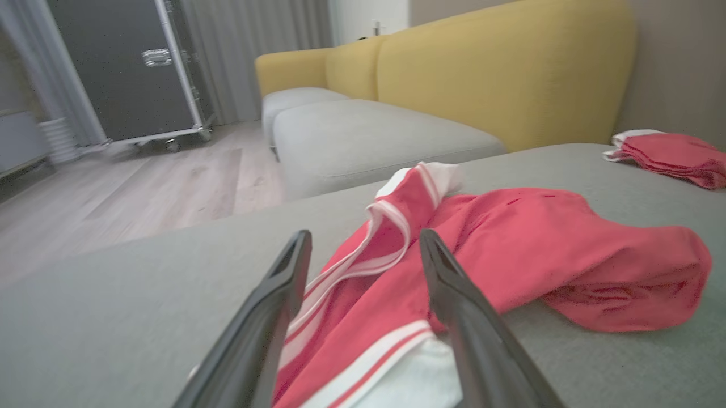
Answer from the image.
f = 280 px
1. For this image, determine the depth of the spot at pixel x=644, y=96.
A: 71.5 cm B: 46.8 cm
A
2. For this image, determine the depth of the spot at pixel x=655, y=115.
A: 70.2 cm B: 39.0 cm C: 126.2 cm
A
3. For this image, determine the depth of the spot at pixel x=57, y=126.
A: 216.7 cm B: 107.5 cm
A
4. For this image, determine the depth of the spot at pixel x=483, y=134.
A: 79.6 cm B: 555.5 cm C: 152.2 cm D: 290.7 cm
A
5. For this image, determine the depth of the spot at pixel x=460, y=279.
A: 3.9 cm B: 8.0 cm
B
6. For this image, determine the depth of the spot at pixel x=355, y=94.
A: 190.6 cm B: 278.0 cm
A
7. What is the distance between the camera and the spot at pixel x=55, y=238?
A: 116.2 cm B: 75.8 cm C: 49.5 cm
A
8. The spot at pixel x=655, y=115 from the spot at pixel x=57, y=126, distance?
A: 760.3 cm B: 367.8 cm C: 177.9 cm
B
